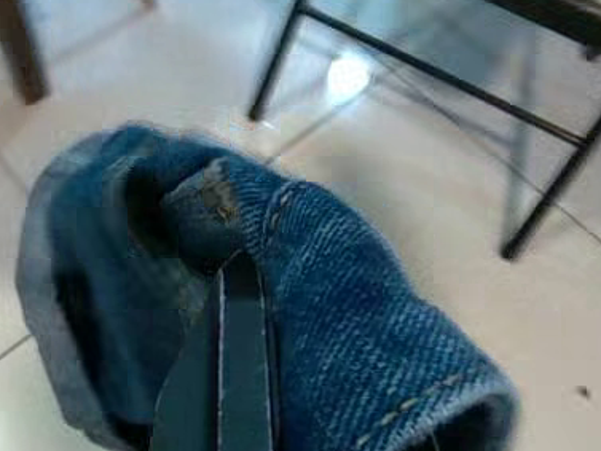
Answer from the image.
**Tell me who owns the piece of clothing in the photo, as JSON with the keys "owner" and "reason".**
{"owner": null, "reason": "The photo doesn't show who owns the clothing, so I can't tell."}

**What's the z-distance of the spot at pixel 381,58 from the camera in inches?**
40.4

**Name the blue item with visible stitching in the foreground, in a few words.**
A denim garment

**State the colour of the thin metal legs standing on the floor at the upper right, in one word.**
Black

